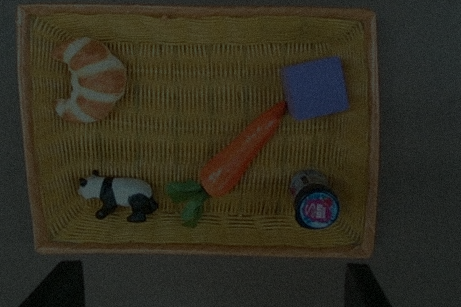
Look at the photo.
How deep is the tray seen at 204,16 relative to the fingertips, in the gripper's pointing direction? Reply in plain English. Still 34.6 centimeters.
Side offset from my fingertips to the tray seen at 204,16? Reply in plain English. I'd say 3.2 centimeters left.
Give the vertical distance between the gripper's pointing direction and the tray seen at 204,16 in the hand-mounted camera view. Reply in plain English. A correction of 14.6 centimeters up.
